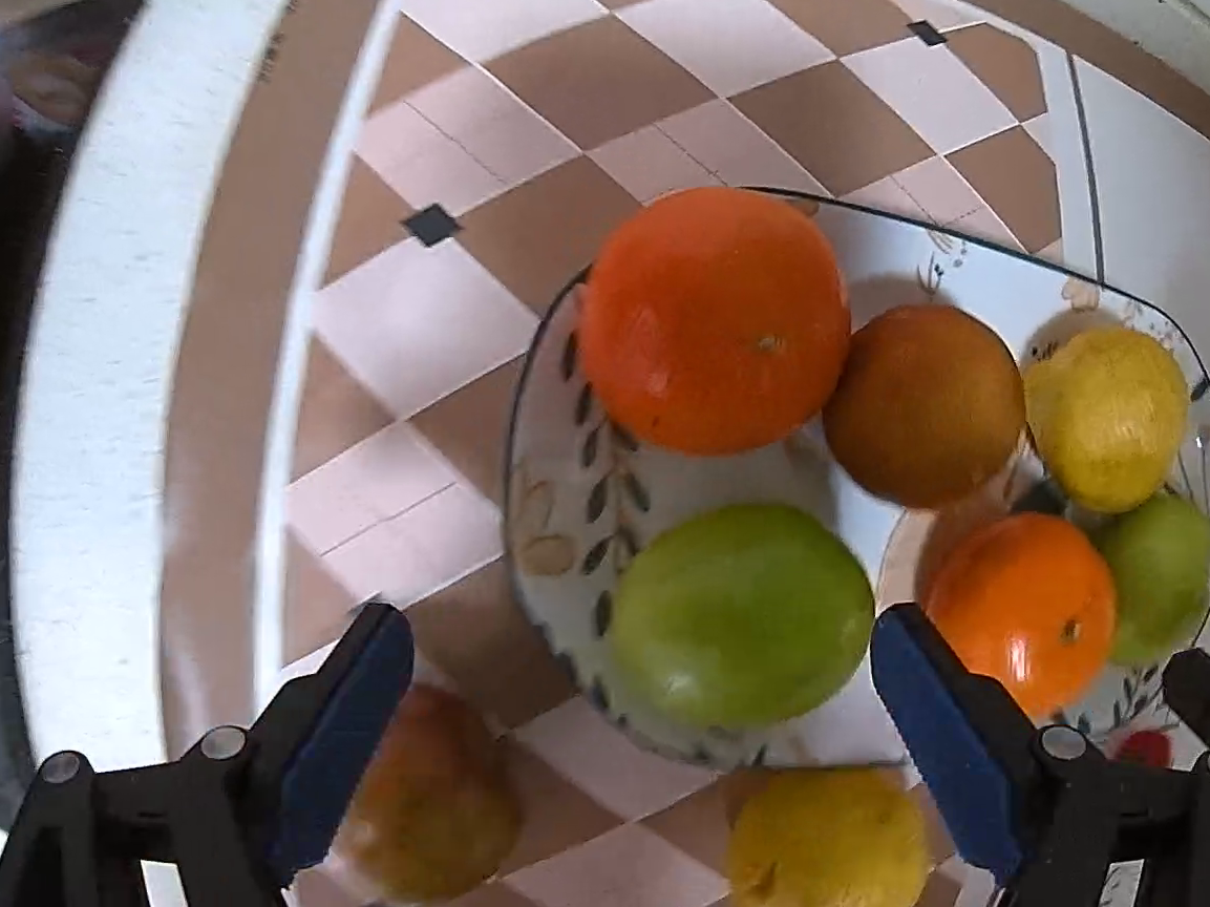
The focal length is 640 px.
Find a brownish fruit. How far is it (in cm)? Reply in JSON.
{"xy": [436, 799], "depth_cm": 12.5}
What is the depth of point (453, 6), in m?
0.187
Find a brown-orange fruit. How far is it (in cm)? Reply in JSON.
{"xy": [924, 405], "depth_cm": 13.8}
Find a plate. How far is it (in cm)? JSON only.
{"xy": [543, 389], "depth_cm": 15.9}
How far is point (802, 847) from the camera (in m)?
0.139
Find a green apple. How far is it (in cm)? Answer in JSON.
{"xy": [742, 615], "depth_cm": 13.0}
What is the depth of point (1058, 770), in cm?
6.1
